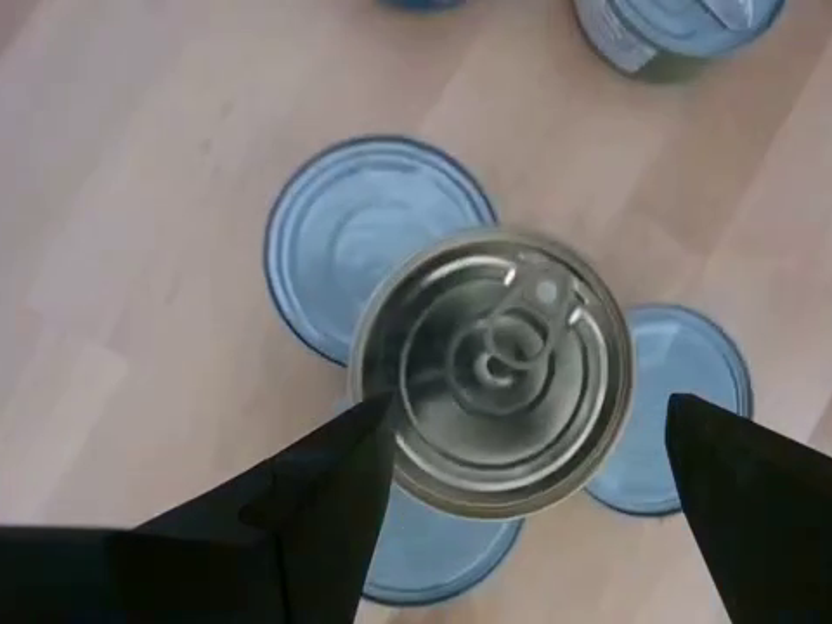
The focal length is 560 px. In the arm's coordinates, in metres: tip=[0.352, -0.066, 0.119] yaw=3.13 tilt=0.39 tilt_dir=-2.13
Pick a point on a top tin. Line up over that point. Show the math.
Top tin: pixel (494, 371)
Going straight down, the gripper lands at: (459, 379)
Offset right in the picture ≈ 0.010 m
Offset up in the picture ≈ 0.002 m
Picture right, in the arm's axes = (cos(yaw), sin(yaw)) = (cos(3.13), sin(3.13)) = (-1.000, 0.012)
Picture up, in the arm's axes = (-sin(yaw), cos(yaw)) = (-0.012, -1.000)
Move = offset right * picture right + offset up * picture up = 0.010 * (-1.000, 0.012) + 0.002 * (-0.012, -1.000) = (-0.010, -0.002) m
Target = tip + move = (0.352, -0.066) + (-0.010, -0.002) = (0.342, -0.068) m
Length of the move = sqrt((-0.010)^2 + (-0.002)^2) = 0.010 m
Lined up to begin with (within 0.02 m)? 0.010 < 0.02, so yes
